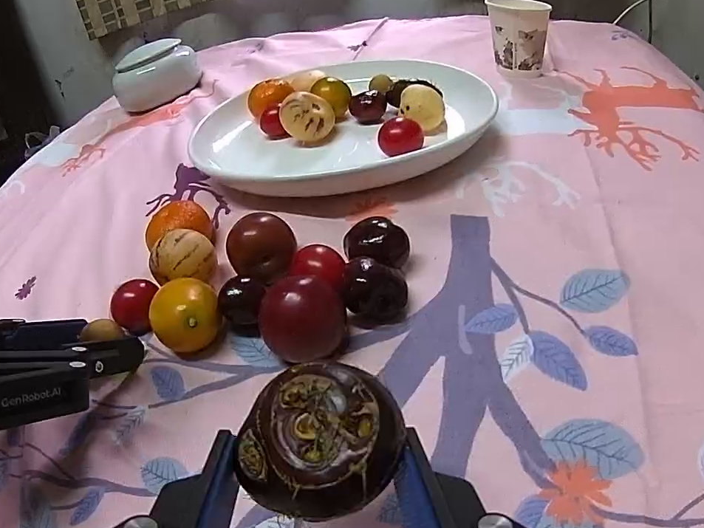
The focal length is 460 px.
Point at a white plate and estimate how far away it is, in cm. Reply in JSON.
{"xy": [229, 145], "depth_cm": 37.8}
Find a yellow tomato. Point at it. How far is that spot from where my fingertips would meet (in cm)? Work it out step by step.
Where the fingertips would meet: pixel (323, 451), depth ≈ 12.9 cm
Yellow tomato: pixel (184, 312), depth ≈ 21.1 cm
Forward = object depth - fingertip depth = 21.1 - 12.9 = 8.2 cm
Right of the fingertips ≈ -6.6 cm
Down from the fingertips ≈ -4.3 cm
Distance = √(forward² + right² + down²) = √(8.2² + (-6.6)² + (-4.3)²) = 11.4 cm
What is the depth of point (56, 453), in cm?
19.9
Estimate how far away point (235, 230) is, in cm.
24.4
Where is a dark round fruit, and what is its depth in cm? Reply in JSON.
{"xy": [319, 445], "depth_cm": 10.2}
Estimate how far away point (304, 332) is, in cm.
19.4
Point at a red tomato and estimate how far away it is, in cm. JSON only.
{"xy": [131, 299], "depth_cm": 24.0}
